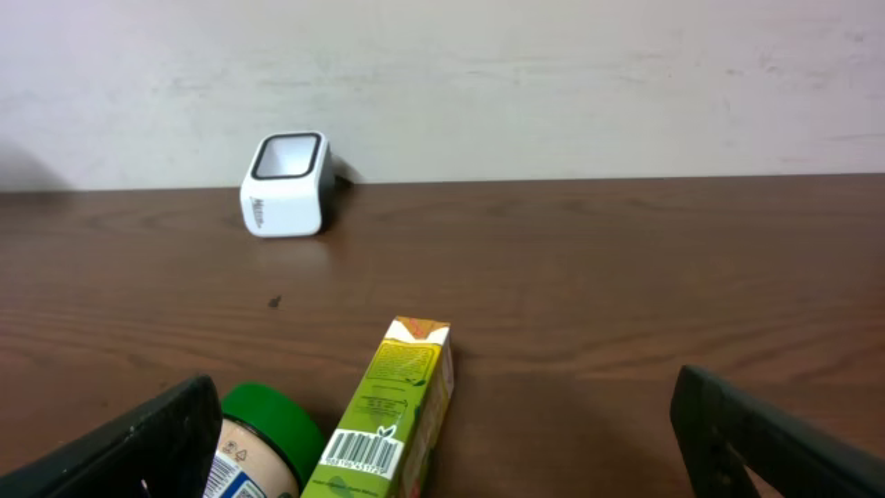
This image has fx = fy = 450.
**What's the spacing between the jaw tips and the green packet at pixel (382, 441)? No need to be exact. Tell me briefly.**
The green packet at pixel (382, 441) is 5 inches away.

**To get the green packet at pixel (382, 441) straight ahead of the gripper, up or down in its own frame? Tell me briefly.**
It's down.

